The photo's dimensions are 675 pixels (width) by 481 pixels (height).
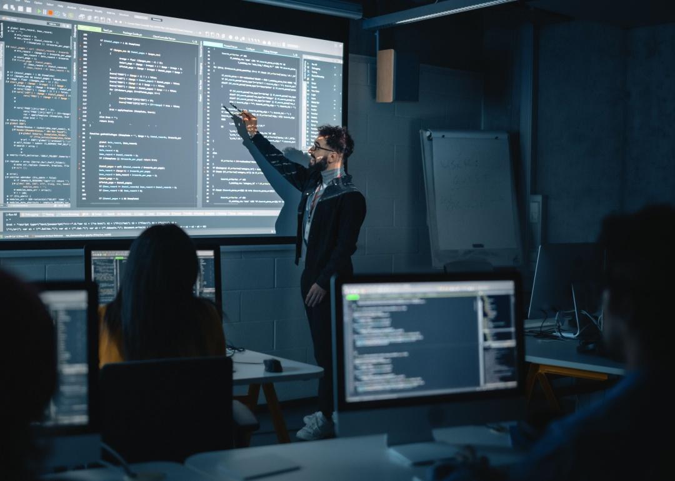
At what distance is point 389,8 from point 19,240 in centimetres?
292

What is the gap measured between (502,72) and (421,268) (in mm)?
1638

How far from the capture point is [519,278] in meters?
1.72

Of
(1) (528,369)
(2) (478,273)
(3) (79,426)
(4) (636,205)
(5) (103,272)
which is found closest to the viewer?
(3) (79,426)

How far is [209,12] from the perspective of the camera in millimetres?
3975

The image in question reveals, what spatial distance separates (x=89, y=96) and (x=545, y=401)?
3.02 metres

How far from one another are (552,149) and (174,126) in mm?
2804

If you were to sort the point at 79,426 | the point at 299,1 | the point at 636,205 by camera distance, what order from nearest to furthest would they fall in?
the point at 79,426
the point at 299,1
the point at 636,205

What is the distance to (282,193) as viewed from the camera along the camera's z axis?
436 centimetres

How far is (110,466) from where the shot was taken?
1472 millimetres

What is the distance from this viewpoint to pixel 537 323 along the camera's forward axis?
3.68m

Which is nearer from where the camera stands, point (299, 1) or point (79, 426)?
point (79, 426)

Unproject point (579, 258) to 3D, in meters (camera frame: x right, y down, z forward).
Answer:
(1.11, 0.08, 3.29)

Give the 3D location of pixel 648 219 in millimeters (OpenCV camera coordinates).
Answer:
(481, -32, 1110)

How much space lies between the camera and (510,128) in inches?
212

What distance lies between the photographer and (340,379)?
1575 millimetres

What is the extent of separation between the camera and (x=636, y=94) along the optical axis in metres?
4.94

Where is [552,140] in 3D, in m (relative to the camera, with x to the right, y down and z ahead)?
(1.57, -0.73, 5.25)

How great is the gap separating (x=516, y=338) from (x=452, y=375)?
0.19m

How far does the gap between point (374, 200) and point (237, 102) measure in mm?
1252

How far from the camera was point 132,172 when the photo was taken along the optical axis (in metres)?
3.78

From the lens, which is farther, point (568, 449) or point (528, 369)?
point (528, 369)

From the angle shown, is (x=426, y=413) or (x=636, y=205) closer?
(x=426, y=413)
